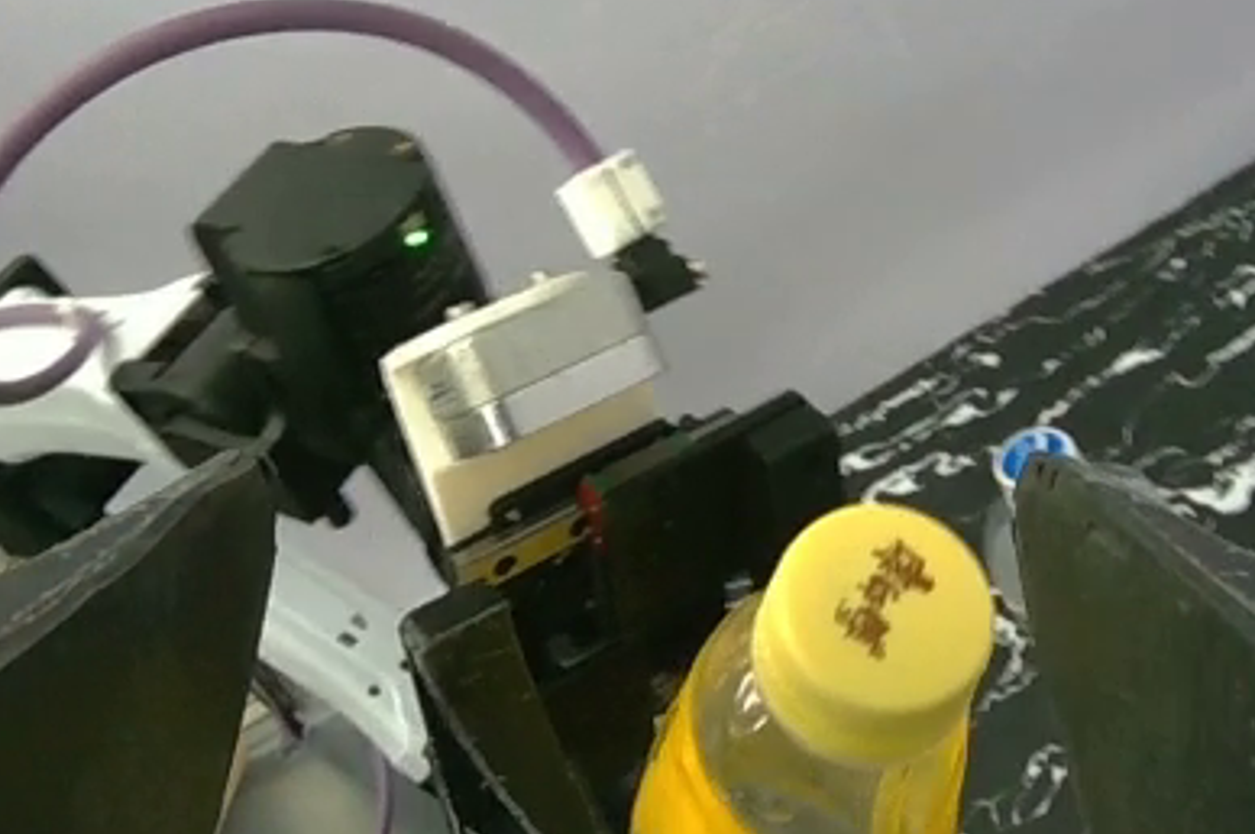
**Question:** Suppose a robot drags the yellow cap near (871, 619) a little to the right. Relative to the image, is that away from the centre or toward the centre?
**Answer:** away from the centre

**Question:** Once the picture is rotated 180 degrees, which would have the larger top-origin y pixel value, the orange-juice bottle near (800, 793) or the yellow cap near (871, 619)?
**Answer:** the yellow cap

**Question:** If the image is revealed gradually from the bottom up, which of the orange-juice bottle near (800, 793) or the yellow cap near (871, 619) appears first?
**Answer:** the orange-juice bottle

